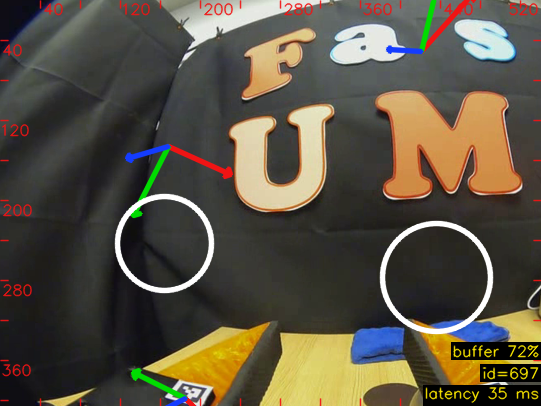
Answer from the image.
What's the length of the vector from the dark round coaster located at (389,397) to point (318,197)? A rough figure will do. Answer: 18 inches.
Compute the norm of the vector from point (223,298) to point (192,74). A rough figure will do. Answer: 34 inches.
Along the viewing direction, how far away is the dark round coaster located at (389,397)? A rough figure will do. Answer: 10 inches.
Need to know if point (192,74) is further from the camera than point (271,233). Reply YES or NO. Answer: YES.
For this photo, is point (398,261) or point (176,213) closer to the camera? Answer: Point (398,261).
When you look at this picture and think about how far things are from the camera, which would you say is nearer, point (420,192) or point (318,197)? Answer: Point (420,192).
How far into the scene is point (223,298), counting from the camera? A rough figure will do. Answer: 25 inches.
